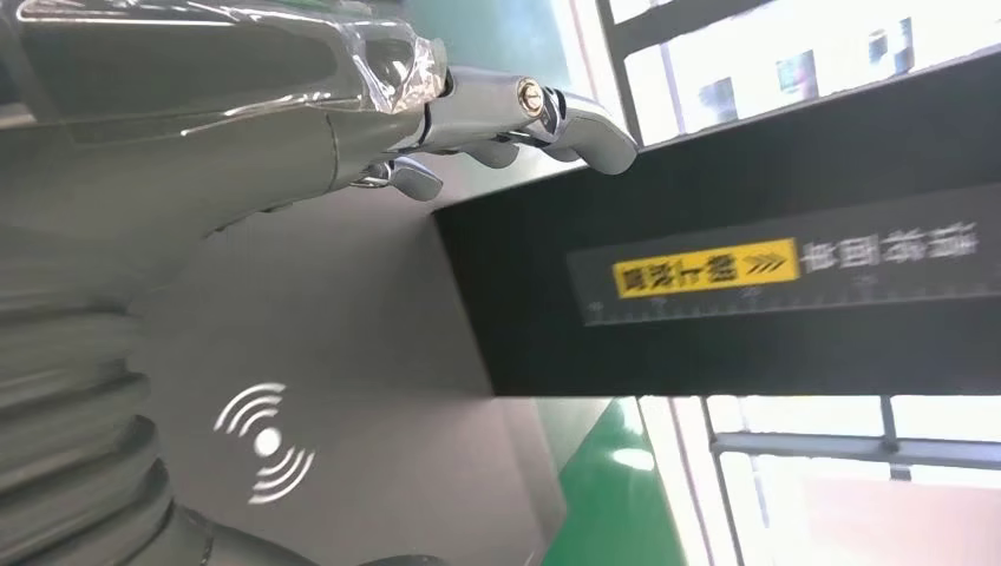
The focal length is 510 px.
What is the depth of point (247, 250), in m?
0.211
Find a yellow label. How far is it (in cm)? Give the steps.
Position in the image: (752, 264)
Opposite edges: (617, 283), (796, 258)
Size in pixels = sqrt((796 - 617)**2 + (283 - 258)**2) = 181 px
Physical size ~ 7.9 cm
Distance from the camera = focal length * physical size / size in pixels = 510 * 7.9 / 181 = 22.3 cm
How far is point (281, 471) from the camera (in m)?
0.210
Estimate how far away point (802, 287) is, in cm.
21.2
